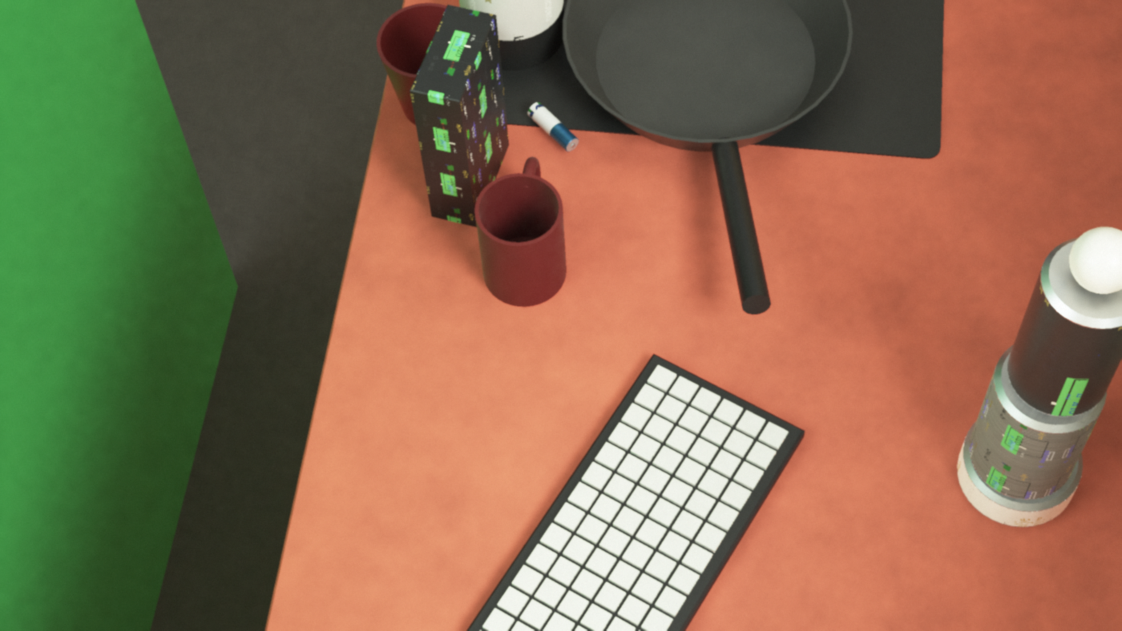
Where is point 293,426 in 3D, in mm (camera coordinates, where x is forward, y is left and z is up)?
(2263, 340, -141)

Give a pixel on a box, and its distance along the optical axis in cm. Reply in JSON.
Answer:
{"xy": [461, 113], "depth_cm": 130.8}

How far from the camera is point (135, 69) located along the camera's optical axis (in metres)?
1.903

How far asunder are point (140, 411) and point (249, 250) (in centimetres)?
43.5

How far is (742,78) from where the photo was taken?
4.918 feet

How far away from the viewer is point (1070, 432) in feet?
3.834

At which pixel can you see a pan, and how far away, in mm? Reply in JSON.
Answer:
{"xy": [712, 84], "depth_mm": 1497}

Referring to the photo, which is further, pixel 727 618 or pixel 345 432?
pixel 345 432

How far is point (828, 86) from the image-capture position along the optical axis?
144.3 centimetres

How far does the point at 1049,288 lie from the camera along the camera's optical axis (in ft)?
3.540

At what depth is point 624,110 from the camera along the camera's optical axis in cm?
148.6

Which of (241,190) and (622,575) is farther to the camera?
(241,190)

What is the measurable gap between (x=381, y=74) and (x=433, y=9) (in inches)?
43.87

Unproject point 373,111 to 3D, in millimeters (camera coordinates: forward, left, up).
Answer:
(2519, 265, 289)

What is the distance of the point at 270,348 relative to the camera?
2.323 meters

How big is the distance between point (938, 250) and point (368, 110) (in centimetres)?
127.0

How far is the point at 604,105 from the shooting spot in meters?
1.438

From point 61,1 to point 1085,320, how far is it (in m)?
1.045
